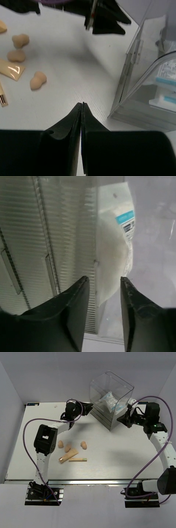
the ribbed drawers at 14,240 lateral displacement from the jaws	9.9 centimeters left
fingers to the ribbed drawers at 14,240 forward along the gripper's pointing direction	5.5 centimeters
